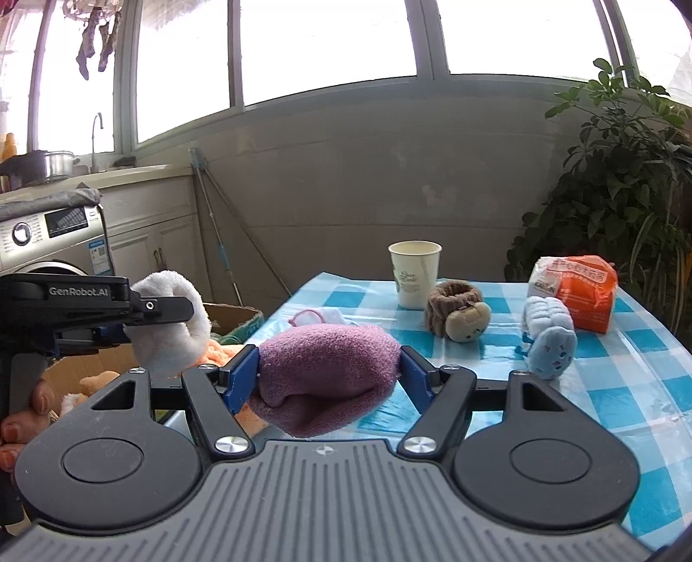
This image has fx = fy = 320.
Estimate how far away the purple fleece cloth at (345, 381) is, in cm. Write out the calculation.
Physical size: about 5.3 cm
Opposite edges: (257, 379), (395, 383)
Size in pixels = sqrt((395 - 257)^2 + (383 - 379)^2) = 138 px
Distance = focal length * physical size / size in pixels = 320 * 5.3 / 138 = 12.3 cm
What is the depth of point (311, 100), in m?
1.01
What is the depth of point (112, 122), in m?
1.31
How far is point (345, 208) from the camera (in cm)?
108.6
